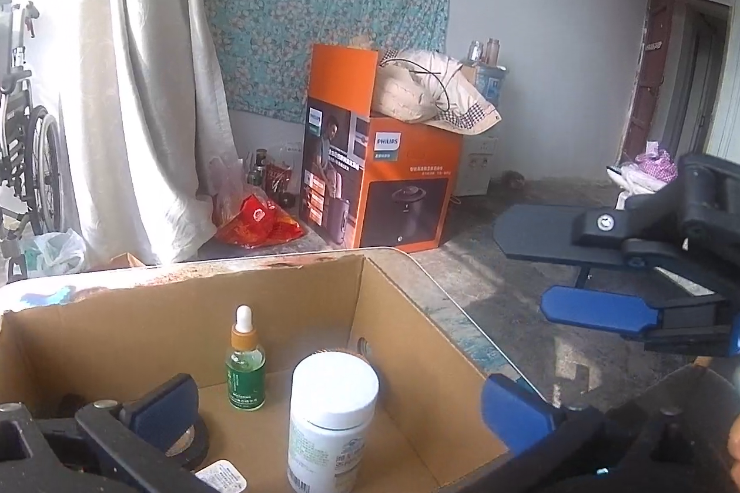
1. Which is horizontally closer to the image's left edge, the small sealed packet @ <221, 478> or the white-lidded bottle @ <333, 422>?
the small sealed packet
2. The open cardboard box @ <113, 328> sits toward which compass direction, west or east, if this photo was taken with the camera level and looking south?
east
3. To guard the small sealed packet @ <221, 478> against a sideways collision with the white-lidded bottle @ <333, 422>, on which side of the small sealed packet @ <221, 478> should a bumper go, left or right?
right
